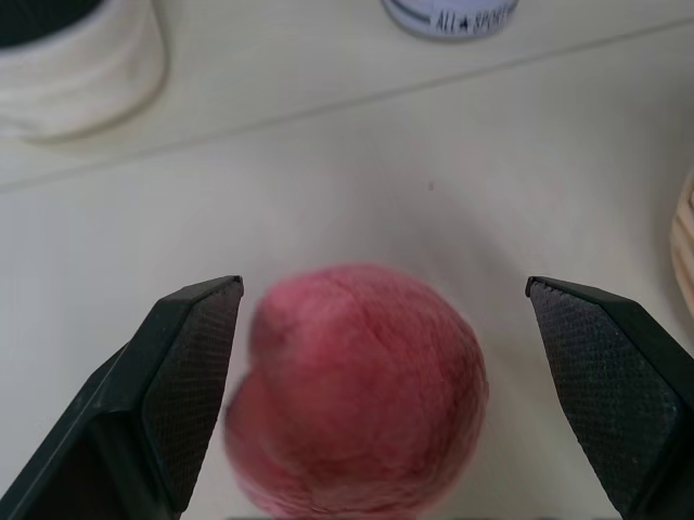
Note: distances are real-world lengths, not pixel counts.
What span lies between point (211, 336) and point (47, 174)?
0.16 meters

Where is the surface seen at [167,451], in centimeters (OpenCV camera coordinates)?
(-2.7, 2.8, 6.3)

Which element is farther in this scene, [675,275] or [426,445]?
[675,275]

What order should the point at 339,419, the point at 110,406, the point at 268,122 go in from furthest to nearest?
the point at 268,122 → the point at 339,419 → the point at 110,406

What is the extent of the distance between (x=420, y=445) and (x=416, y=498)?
0.01 metres

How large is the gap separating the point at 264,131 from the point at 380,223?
74 mm

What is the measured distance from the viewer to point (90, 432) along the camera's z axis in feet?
0.18

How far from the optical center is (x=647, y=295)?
144 mm

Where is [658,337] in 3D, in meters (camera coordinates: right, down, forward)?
(0.049, 0.012, 0.067)

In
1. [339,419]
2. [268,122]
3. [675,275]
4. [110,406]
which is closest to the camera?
[110,406]

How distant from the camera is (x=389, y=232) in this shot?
0.16 meters

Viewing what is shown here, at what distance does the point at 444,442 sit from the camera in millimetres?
85

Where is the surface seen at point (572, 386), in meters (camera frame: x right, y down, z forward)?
(0.044, 0.024, 0.083)

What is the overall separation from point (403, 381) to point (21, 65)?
200 millimetres

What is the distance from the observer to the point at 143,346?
0.07 metres

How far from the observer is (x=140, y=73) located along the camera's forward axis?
20.7cm

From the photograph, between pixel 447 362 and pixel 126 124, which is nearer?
pixel 447 362

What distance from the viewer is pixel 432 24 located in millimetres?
205

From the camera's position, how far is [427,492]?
0.280ft

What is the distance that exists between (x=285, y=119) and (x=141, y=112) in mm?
73

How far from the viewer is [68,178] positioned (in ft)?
0.62

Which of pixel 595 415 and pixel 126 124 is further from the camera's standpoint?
pixel 126 124
